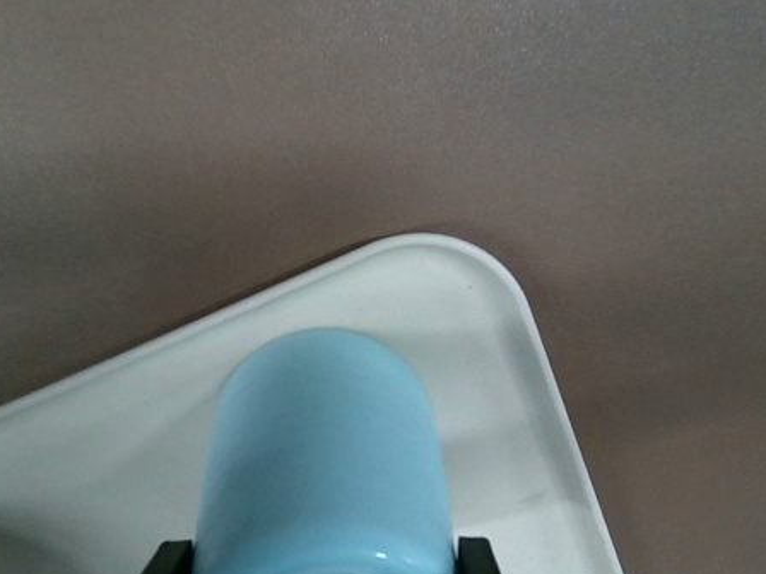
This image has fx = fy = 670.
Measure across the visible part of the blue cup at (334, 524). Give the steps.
Actual size ≈ 5.6 cm
Edge pixels: (199, 524), (452, 524)
Apparent size = 452 - 199 = 253 px
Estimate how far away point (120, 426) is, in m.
0.201
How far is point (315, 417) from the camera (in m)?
0.160
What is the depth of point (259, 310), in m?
0.194
